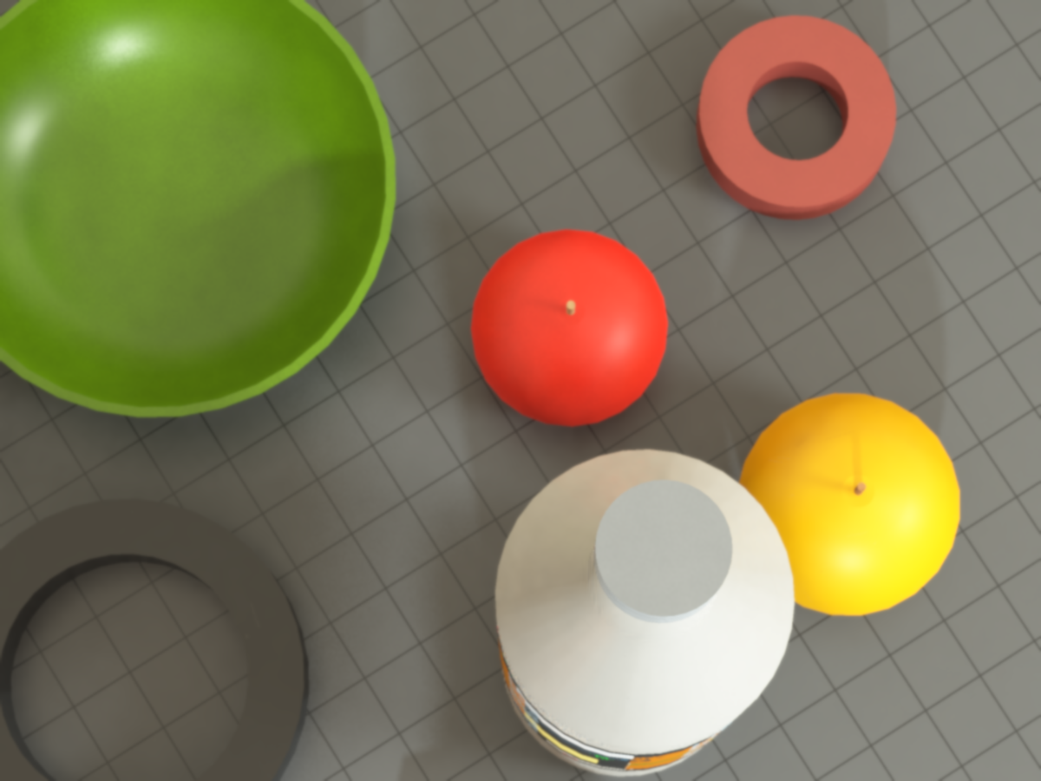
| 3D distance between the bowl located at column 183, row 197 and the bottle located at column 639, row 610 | 362 millimeters. |
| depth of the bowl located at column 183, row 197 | 1007 millimeters. |
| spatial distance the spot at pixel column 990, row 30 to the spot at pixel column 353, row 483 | 251 millimeters. |
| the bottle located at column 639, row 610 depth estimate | 688 millimeters. |
